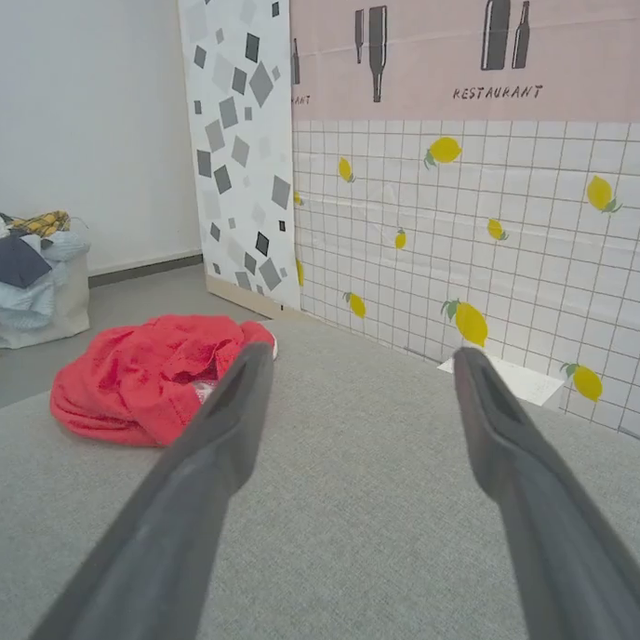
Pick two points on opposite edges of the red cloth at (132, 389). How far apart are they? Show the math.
True size ≈ 16.1 cm
Endpoints: (86, 436), (208, 316)
Size in the image = √((208 − 86)² + (436 − 316)²) = 171 px
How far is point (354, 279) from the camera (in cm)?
121.6
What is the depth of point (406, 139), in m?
0.984
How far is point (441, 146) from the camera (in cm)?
93.3
